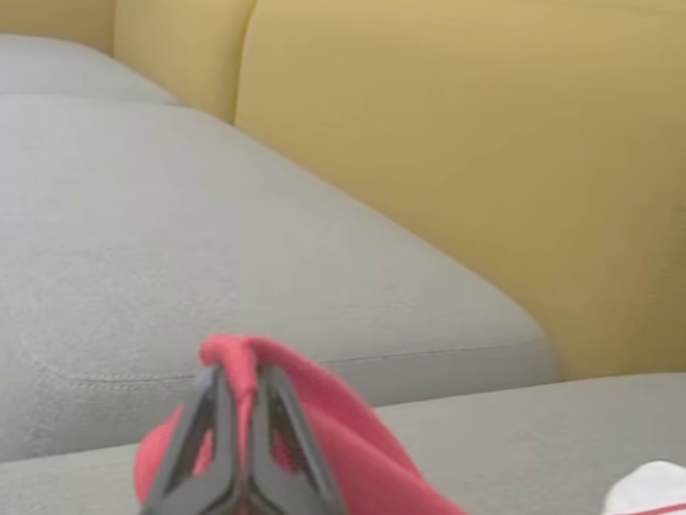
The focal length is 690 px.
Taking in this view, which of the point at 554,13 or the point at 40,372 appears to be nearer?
the point at 40,372

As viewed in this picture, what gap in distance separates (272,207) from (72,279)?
0.324 meters

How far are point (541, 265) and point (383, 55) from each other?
472 mm

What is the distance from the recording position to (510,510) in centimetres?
37.0

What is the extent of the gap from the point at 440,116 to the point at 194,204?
383 mm

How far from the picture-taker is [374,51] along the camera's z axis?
3.792 feet

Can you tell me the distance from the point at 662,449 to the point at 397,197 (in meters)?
0.654

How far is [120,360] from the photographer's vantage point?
515 mm

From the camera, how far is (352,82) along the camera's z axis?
3.942 feet

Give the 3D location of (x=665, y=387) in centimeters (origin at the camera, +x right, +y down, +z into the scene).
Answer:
(26.6, 11.0, 60.2)

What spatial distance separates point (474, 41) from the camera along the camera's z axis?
96.1 centimetres

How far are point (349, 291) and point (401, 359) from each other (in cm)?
9.3

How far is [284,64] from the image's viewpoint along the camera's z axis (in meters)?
1.417

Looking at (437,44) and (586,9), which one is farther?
(437,44)

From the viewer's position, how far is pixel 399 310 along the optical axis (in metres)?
0.680

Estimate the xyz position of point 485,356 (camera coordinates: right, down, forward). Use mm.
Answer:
(137, 98, 689)

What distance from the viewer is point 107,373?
0.504 m

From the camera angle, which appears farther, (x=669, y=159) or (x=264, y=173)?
(x=264, y=173)

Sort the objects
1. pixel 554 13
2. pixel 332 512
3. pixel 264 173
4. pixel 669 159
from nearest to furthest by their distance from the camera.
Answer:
pixel 332 512 < pixel 669 159 < pixel 554 13 < pixel 264 173

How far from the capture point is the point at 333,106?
1255 mm

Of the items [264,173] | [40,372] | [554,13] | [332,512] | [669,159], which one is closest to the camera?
[332,512]

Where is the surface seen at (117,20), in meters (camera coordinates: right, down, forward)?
(-0.841, -0.886, 2.570)

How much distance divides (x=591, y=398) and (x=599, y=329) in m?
0.251
